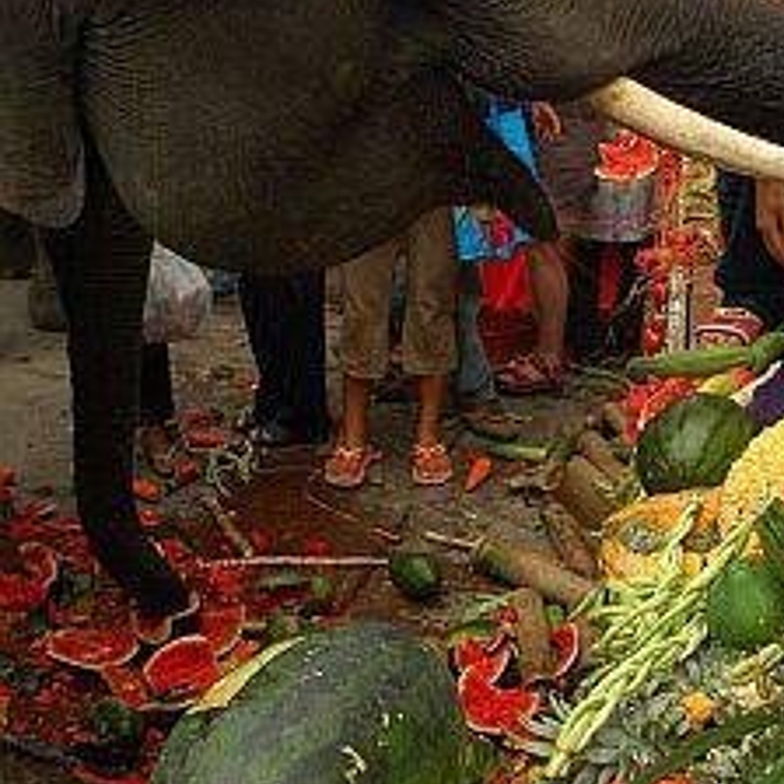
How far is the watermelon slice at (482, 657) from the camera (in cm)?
374.4
